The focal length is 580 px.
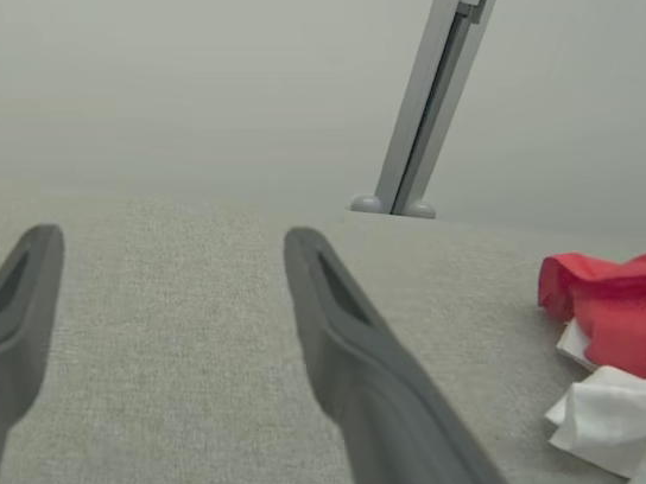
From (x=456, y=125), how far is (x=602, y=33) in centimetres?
18.0

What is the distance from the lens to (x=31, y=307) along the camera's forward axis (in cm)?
7.6

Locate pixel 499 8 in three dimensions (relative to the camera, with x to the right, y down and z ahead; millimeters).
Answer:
(191, -258, 683)

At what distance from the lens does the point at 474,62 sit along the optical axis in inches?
28.02

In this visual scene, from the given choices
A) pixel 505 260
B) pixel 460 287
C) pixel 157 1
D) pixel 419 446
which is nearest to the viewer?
pixel 419 446

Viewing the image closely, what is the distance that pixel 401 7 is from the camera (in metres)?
0.66

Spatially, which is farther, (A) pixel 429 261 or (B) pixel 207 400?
(A) pixel 429 261

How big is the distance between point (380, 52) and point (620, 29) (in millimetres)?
267

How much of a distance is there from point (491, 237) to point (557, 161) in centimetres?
39.5

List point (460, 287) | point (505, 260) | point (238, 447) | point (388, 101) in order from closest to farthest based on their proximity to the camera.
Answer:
point (238, 447)
point (460, 287)
point (505, 260)
point (388, 101)

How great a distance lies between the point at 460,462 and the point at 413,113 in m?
0.69

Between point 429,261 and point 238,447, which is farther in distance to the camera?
point 429,261

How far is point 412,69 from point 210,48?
0.766 feet

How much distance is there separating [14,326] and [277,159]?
0.66m

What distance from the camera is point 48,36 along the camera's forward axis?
0.59 metres

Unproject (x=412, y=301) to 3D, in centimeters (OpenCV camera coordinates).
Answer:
(4.8, 3.3, 35.2)

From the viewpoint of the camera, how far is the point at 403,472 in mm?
67

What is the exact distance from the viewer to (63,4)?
0.58 meters

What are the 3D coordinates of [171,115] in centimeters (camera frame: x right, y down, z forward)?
(-17.8, -15.1, 67.2)

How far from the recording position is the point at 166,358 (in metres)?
0.27

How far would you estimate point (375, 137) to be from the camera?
2.410 feet

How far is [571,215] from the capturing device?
2.780 feet

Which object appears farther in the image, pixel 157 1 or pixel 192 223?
pixel 157 1
